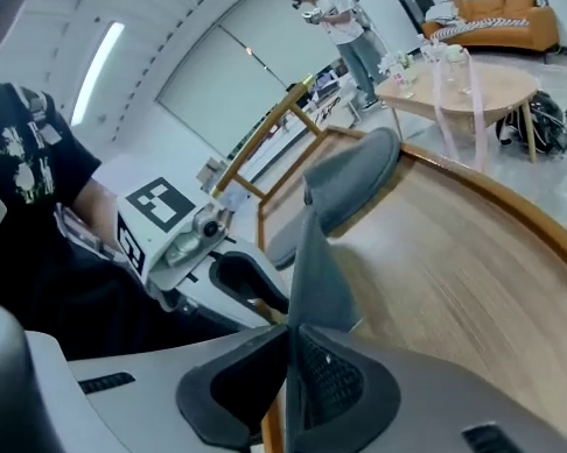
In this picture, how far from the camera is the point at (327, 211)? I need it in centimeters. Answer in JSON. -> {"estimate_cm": 22.4}
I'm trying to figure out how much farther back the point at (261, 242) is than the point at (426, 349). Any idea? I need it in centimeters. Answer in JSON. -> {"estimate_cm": 30.3}
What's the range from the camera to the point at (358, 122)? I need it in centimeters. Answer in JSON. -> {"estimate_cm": 181.0}
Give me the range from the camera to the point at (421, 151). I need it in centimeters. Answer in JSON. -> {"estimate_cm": 15.7}
